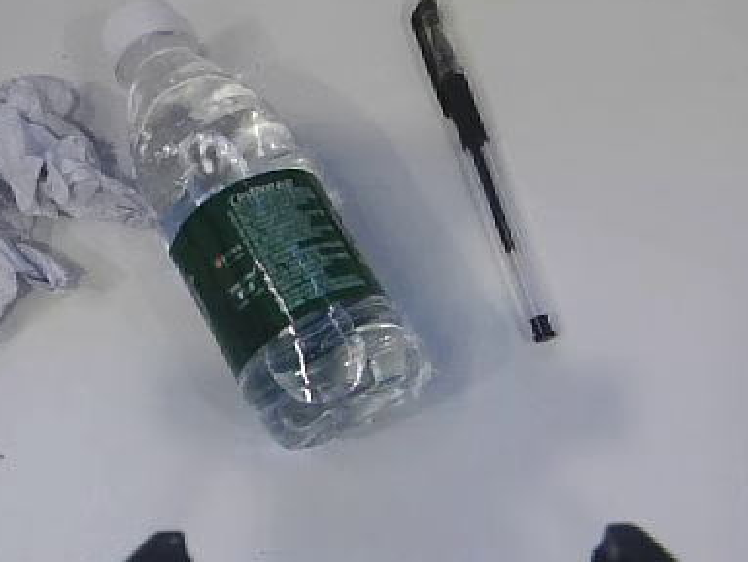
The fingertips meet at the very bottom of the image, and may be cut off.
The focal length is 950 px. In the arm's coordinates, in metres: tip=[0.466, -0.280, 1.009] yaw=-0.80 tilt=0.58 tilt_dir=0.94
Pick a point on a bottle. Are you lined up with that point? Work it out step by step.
Bottle: pixel (323, 354)
Going straight down, the gripper lands at: (443, 516)
Gap right in the image: about -0.035 m
Gap up in the image: about 0.053 m
Image right, in the arm's axes = (cos(yaw), sin(yaw)) = (cos(-0.80), sin(-0.80)) = (0.697, -0.717)
Image up, in the arm's axes = (-sin(yaw), cos(yaw)) = (0.717, 0.697)
Move = gap right * image right + gap up * image up = -0.035 * (0.697, -0.717) + 0.053 * (0.717, 0.697) = (0.014, 0.062) m
Target = tip + move = (0.466, -0.280) + (0.014, 0.062) = (0.480, -0.218) m
Length of the move = sqrt(0.014^2 + 0.062^2) = 0.064 m
Lined up (within 0.02 m)? 0.064 >= 0.02, so no
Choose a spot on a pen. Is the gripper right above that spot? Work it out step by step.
Pen: pixel (443, 70)
Going straight down, the gripper lands at: (443, 516)
Gap right in the image: about 0.002 m
Gap up in the image: about 0.173 m
Image right, in the arm's axes = (cos(yaw), sin(yaw)) = (cos(-0.80), sin(-0.80)) = (0.697, -0.717)
Image up, in the arm's axes = (-sin(yaw), cos(yaw)) = (0.717, 0.697)
Move = gap right * image right + gap up * image up = 0.002 * (0.697, -0.717) + 0.173 * (0.717, 0.697) = (0.125, 0.119) m
Target = tip + move = (0.466, -0.280) + (0.125, 0.119) = (0.591, -0.161) m
Length of the move = sqrt(0.125^2 + 0.119^2) = 0.173 m
Lined up (within 0.02 m)? 0.173 >= 0.02, so no
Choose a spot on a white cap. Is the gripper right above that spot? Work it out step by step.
White cap: pixel (138, 18)
Going straight down, the gripper lands at: (443, 516)
Gap right in the image: about -0.109 m
Gap up in the image: about 0.184 m
Image right, in the arm's axes = (cos(yaw), sin(yaw)) = (cos(-0.80), sin(-0.80)) = (0.697, -0.717)
Image up, in the arm's axes = (-sin(yaw), cos(yaw)) = (0.717, 0.697)
Move = gap right * image right + gap up * image up = -0.109 * (0.697, -0.717) + 0.184 * (0.717, 0.697) = (0.056, 0.206) m
Target = tip + move = (0.466, -0.280) + (0.056, 0.206) = (0.522, -0.074) m
Length of the move = sqrt(0.056^2 + 0.206^2) = 0.213 m
Lined up (within 0.02 m)? 0.213 >= 0.02, so no
